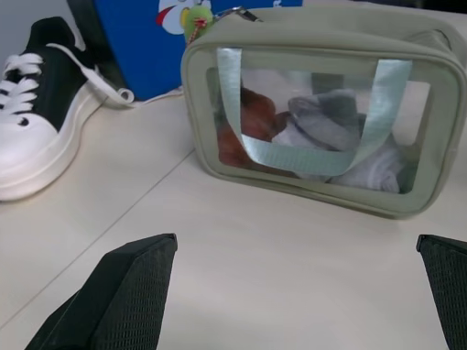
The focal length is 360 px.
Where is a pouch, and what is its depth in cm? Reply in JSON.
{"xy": [335, 105], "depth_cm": 30.7}
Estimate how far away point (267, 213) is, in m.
0.36
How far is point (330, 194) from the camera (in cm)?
35.5
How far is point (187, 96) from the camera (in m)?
0.35
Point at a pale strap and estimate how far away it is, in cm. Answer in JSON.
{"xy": [392, 72], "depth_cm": 26.0}
